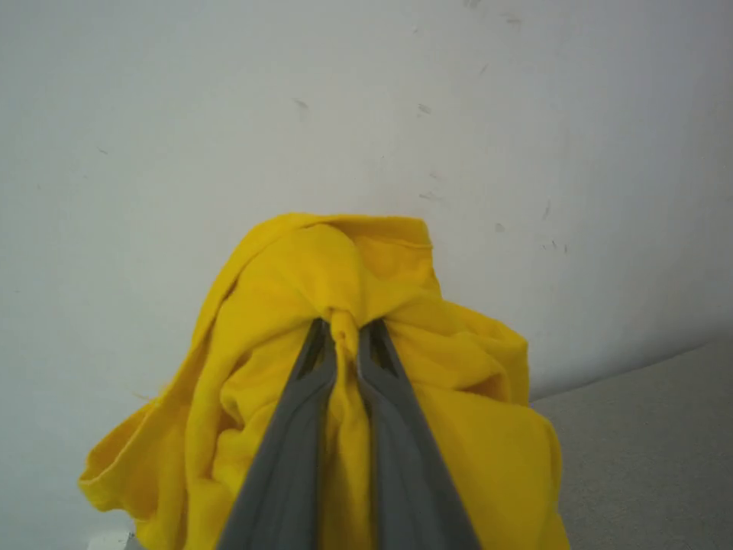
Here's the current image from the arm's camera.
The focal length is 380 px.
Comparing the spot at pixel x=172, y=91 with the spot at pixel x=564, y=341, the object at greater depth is the spot at pixel x=564, y=341.
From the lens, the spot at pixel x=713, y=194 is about 45 centimeters away.
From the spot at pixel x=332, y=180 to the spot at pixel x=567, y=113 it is 25 centimeters.
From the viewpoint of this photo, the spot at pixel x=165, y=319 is 47 centimeters away.
